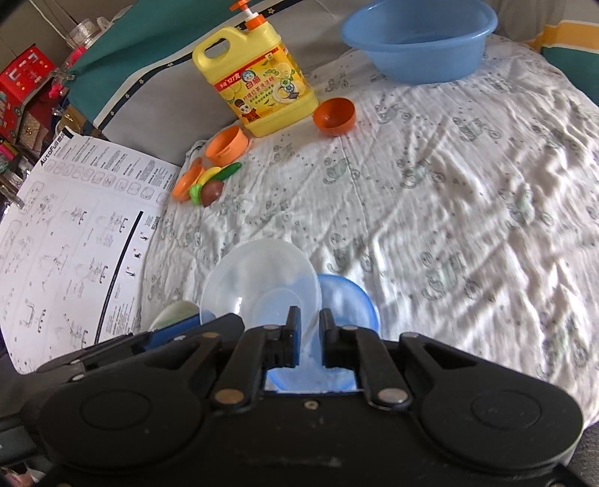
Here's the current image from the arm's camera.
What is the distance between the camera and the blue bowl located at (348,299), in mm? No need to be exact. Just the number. 212
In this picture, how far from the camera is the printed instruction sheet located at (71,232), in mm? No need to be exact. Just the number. 474
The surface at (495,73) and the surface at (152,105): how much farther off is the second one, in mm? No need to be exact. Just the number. 275
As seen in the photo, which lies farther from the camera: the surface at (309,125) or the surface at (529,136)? surface at (309,125)
